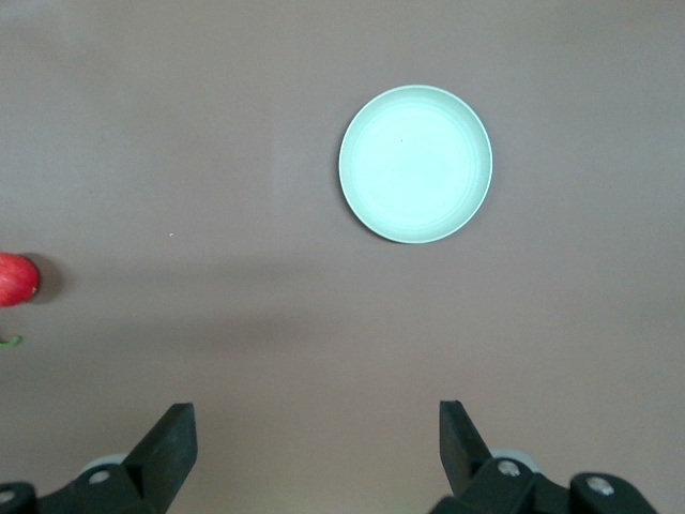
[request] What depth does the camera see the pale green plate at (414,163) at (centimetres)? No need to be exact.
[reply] The camera is 62 cm from the pale green plate at (414,163).
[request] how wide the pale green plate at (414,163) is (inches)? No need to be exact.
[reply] Close to 9 in.
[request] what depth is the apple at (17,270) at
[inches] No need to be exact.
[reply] About 22 in from the camera.
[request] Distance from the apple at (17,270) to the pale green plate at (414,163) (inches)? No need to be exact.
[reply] About 23 in.
